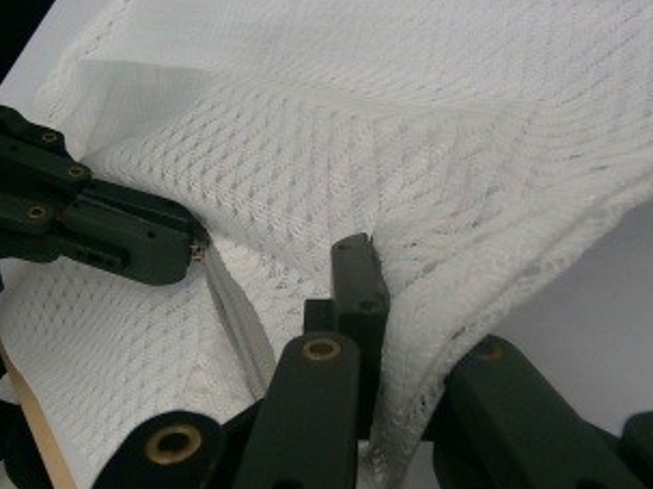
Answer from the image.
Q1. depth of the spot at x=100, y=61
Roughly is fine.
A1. 31 centimetres

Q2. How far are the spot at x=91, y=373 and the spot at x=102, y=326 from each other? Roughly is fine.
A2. 2 centimetres

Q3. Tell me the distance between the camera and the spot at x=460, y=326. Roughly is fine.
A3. 7 centimetres

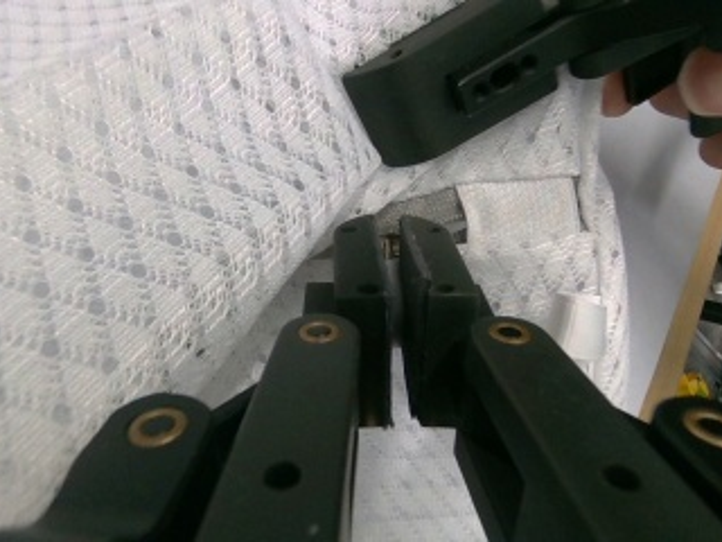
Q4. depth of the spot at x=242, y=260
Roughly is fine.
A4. 12 centimetres

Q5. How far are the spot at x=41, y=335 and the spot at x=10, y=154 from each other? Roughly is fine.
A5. 4 centimetres

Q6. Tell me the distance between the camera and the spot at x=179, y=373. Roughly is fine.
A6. 11 centimetres

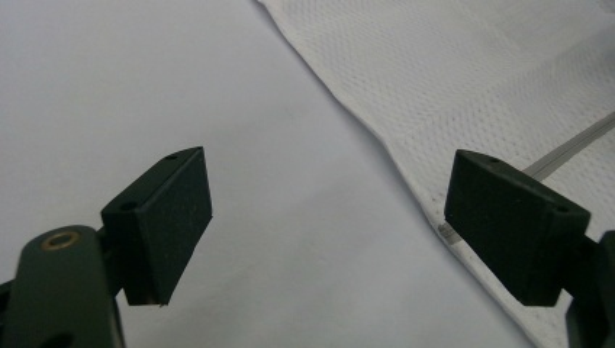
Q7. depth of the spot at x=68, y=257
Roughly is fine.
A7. 6 centimetres

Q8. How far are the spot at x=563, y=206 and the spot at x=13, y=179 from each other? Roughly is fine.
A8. 23 centimetres

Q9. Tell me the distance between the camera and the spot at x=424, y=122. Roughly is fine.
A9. 22 centimetres

